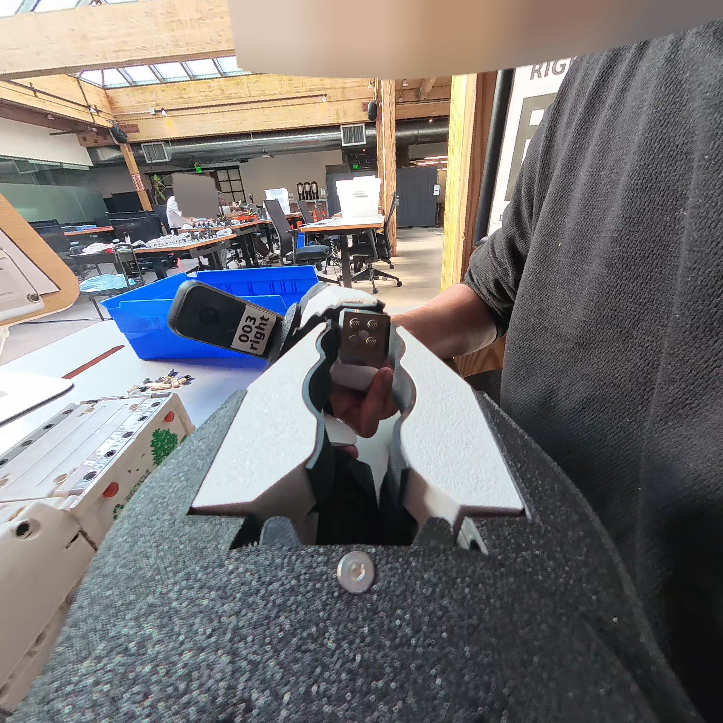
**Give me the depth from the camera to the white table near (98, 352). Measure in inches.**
Around 21.6 in.

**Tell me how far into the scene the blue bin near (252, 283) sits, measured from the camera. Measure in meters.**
Around 0.626 m.

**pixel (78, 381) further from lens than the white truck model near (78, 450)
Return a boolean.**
True

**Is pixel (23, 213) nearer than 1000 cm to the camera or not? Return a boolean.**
True

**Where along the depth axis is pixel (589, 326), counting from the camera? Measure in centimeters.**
Around 20.7 cm.

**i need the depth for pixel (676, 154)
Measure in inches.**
Around 6.1 in.

